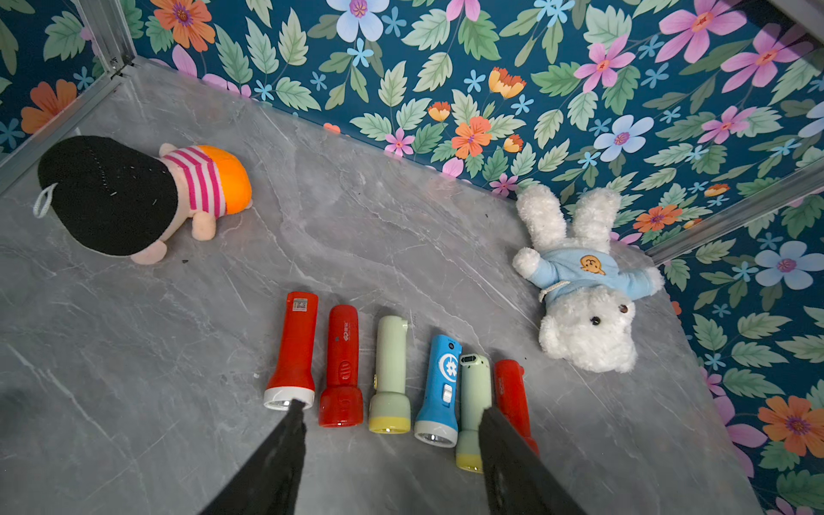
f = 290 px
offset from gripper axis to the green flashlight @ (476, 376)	Right 9.8 cm, down 20.0 cm
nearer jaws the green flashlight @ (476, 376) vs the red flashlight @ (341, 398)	The red flashlight
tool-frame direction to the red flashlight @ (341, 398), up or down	Down
